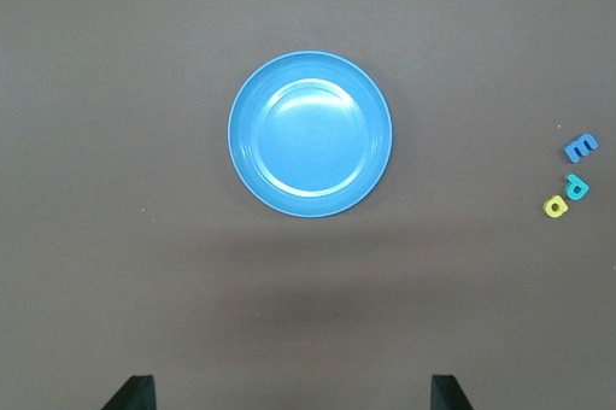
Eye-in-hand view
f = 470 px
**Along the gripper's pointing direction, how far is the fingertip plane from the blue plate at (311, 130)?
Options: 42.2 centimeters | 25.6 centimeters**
42.2 centimeters

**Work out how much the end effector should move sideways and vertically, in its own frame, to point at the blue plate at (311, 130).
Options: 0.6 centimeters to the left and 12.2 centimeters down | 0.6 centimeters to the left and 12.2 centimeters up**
0.6 centimeters to the left and 12.2 centimeters up

